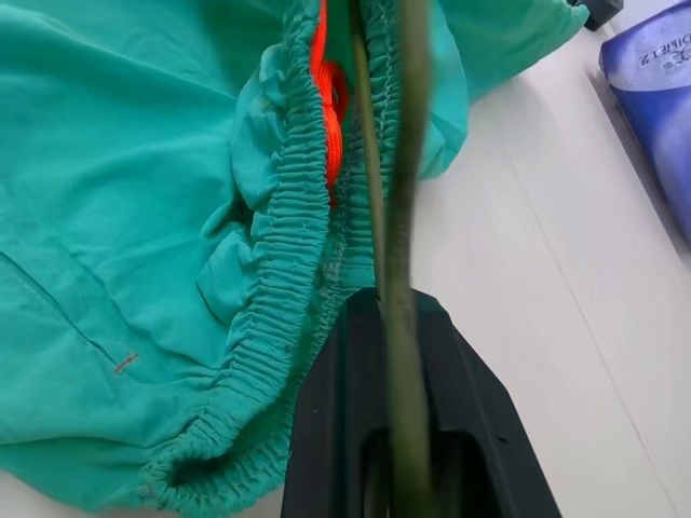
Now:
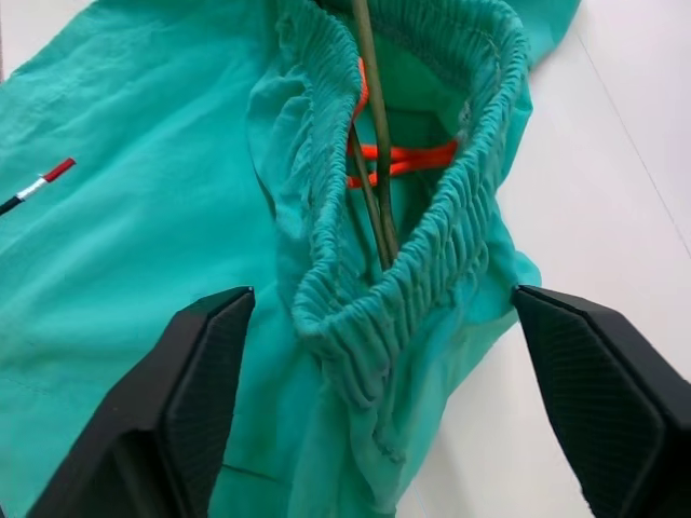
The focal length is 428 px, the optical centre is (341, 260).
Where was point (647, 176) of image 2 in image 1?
[527, 210]
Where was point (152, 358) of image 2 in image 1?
on the gripper
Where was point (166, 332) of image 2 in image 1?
on the gripper
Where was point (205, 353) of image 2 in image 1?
on the gripper
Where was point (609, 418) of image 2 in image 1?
on the gripper
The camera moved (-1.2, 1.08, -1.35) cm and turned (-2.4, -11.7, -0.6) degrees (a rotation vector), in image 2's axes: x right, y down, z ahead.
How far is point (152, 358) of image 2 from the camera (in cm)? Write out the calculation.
Same point in image 1: it moves with the camera, so can't triangulate
Depth ≈ 6.9 cm
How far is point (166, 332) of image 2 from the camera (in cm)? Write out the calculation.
Same point in image 1: it moves with the camera, so can't triangulate
Depth ≈ 7.5 cm
